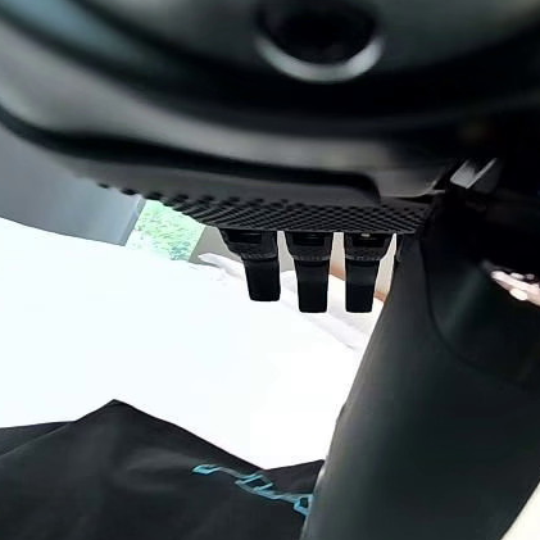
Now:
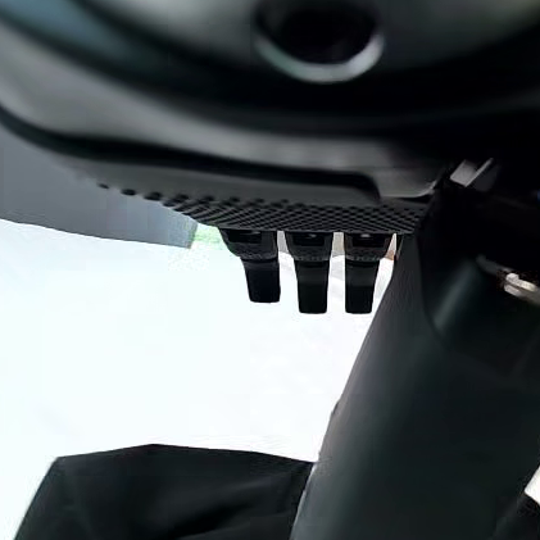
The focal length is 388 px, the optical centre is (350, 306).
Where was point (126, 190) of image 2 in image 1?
on the gripper
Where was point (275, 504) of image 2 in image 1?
hidden
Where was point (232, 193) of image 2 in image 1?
on the gripper
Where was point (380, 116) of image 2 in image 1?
on the gripper
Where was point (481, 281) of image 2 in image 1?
on the gripper
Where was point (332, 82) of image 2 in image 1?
on the gripper
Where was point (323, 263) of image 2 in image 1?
on the gripper
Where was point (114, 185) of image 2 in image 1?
on the gripper
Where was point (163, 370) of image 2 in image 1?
[179, 407]
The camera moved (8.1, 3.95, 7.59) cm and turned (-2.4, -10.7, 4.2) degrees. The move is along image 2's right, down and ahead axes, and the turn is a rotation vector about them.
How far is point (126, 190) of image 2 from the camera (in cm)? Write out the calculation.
Same point in image 1: it moves with the camera, so can't triangulate
Depth by eye ≈ 6.5 cm
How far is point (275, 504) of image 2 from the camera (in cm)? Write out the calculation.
Same point in image 1: hidden, so can't triangulate
Depth by eye ≈ 21.3 cm
